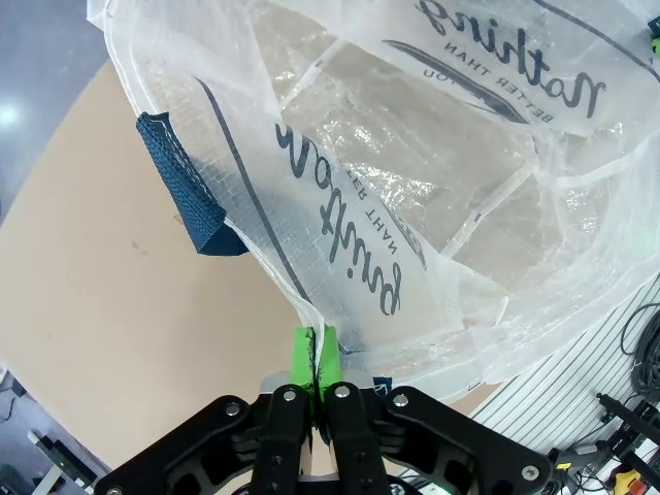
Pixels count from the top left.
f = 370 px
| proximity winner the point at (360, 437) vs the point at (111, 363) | point at (360, 437) |
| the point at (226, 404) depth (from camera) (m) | 0.101 |
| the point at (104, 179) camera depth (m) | 0.343 |
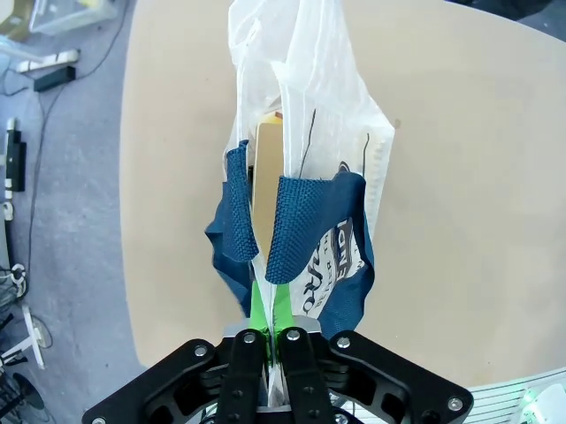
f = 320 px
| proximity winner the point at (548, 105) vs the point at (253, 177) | point at (253, 177) |
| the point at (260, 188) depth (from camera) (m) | 0.120 |
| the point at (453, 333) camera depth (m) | 0.426 |
